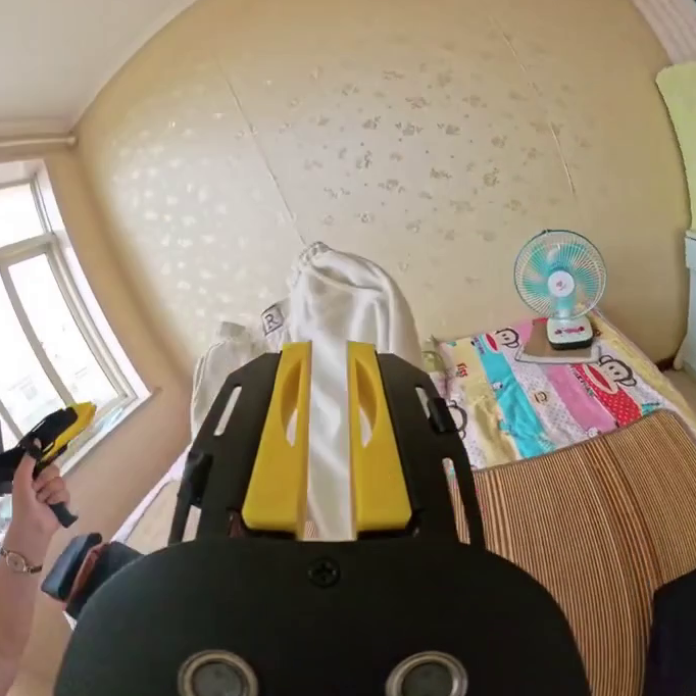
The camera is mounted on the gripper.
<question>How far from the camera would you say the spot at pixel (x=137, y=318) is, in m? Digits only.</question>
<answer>1.65</answer>
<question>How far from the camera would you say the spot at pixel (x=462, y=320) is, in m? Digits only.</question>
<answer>1.35</answer>
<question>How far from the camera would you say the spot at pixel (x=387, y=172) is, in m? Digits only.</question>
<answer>1.12</answer>
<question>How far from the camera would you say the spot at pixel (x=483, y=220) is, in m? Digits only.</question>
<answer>1.14</answer>
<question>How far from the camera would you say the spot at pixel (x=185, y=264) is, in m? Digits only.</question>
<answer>1.48</answer>
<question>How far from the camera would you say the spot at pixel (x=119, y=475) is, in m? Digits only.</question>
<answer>1.23</answer>
